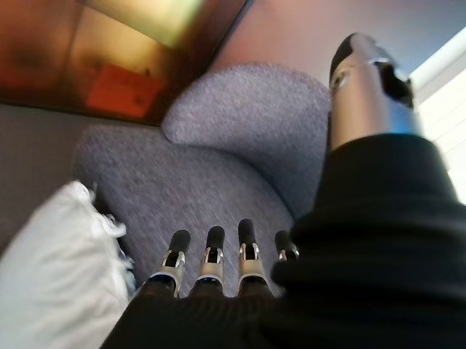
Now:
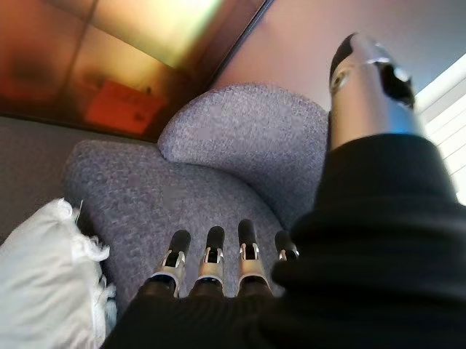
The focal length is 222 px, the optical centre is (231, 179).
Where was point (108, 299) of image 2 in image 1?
[128, 270]
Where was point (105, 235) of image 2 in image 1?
[120, 213]
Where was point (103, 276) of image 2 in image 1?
[121, 250]
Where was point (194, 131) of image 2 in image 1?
[196, 114]
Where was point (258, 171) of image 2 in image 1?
[260, 152]
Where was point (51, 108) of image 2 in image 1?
[52, 94]
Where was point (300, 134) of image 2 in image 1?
[301, 112]
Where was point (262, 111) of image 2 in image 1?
[263, 91]
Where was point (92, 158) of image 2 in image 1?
[101, 143]
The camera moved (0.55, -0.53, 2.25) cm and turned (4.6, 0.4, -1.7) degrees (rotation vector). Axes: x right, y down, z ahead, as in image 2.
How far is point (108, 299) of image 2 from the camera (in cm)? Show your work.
Match in image 1: (128, 270)
Lens distortion: small
Corrected for the turn = (128, 270) rotated by (-4.6, -0.4, 1.7) degrees = (119, 289)
Disparity in x = 119 − 108 = 11 px
Pixels from centre = 119 − 231 = -112 px
Depth = (focal length × move right − pixels from centre × move ahead) / disparity = (222 × 0.55 − (-112) × 2.25) / 11 = (122.1 − (-252)) / 11 = 374.1 / 11 = 34.0 cm
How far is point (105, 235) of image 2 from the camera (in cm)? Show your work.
Match in image 1: (120, 213)
Lens distortion: small
Corrected for the turn = (120, 213) rotated by (-4.6, -0.4, 1.7) degrees = (115, 228)
Disparity in x = 115 − 105 = 10 px
Pixels from centre = 115 − 231 = -116 px
Depth = (focal length × move right − pixels from centre × move ahead) / disparity = (222 × 0.55 − (-116) × 2.25) / 10 = (122.1 − (-261)) / 10 = 383.1 / 10 = 38.3 cm
